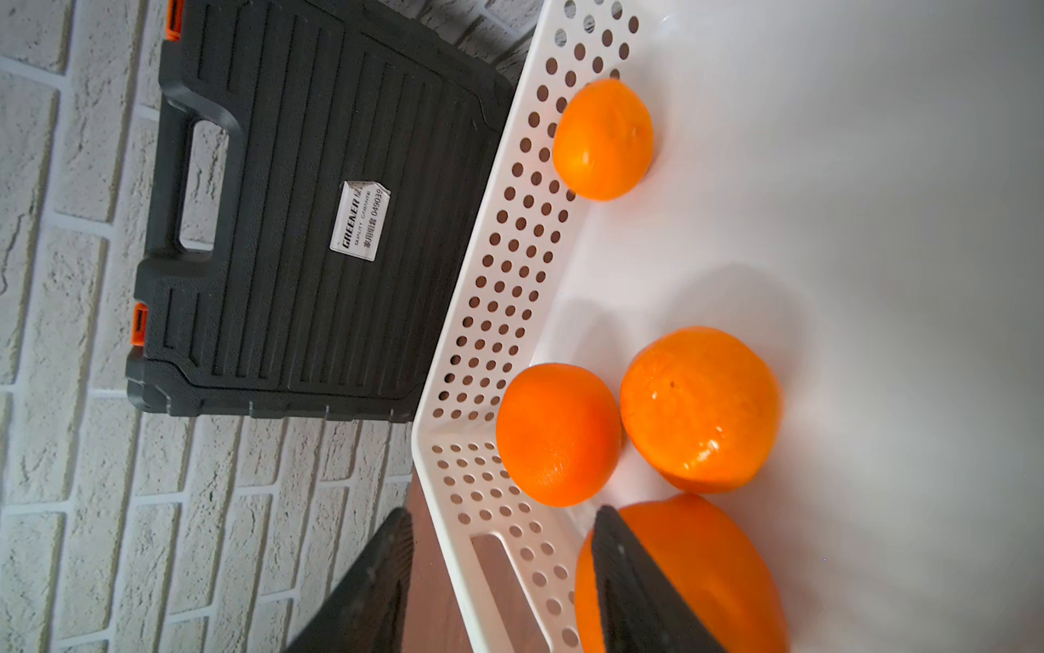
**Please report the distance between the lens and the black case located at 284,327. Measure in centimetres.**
33.0 centimetres

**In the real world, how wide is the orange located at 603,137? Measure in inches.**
2.1 inches

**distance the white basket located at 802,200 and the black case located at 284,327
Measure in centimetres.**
37.1 centimetres

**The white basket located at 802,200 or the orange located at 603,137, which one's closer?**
the white basket

